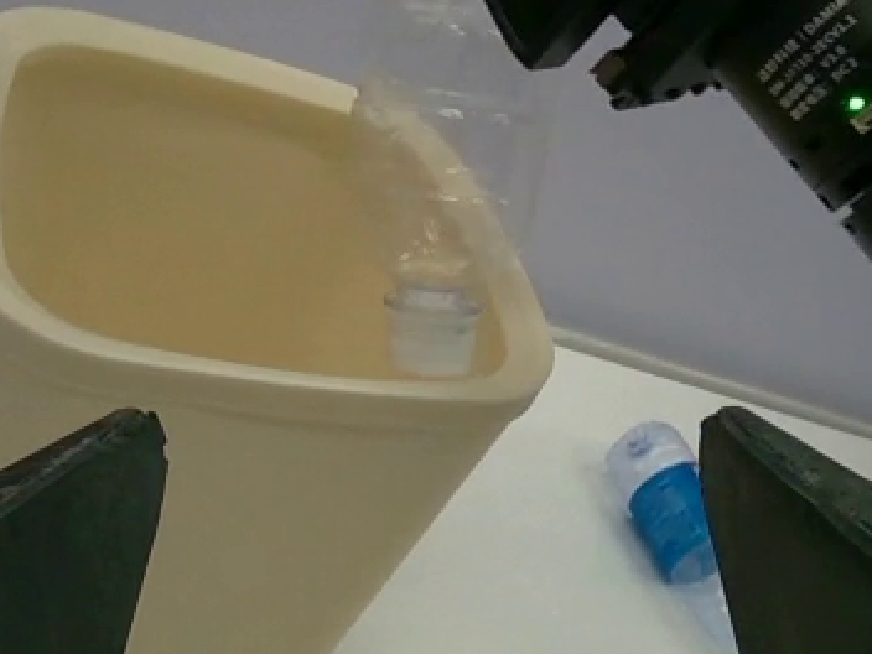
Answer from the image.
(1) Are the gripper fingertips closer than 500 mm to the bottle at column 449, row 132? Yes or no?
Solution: yes
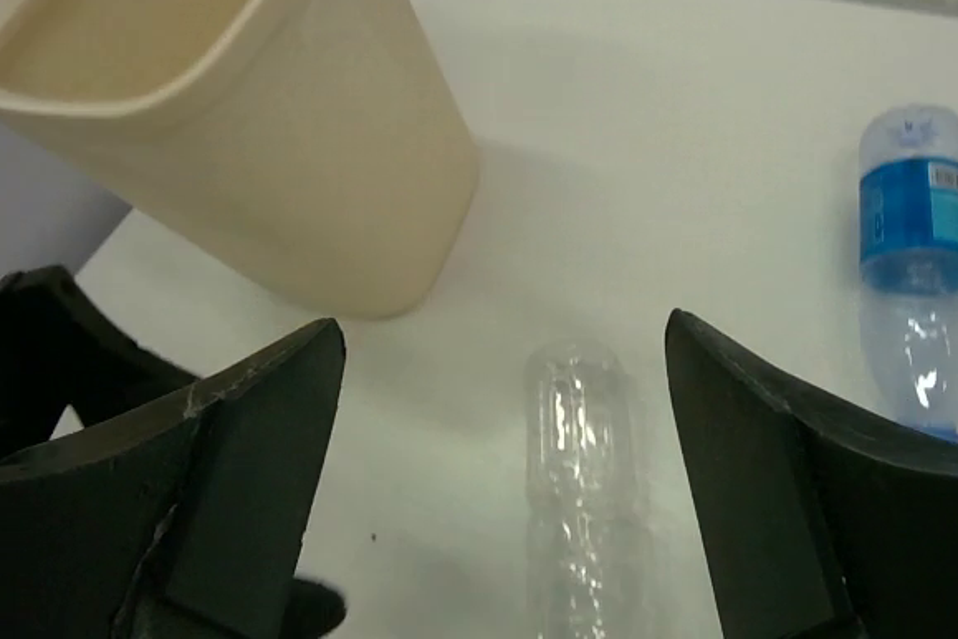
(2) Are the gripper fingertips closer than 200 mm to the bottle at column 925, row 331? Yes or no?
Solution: no
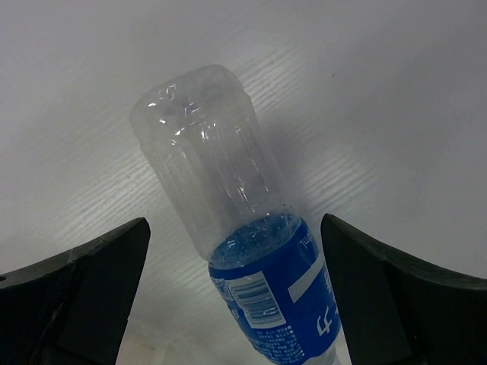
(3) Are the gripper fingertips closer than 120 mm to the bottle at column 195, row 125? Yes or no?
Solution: yes
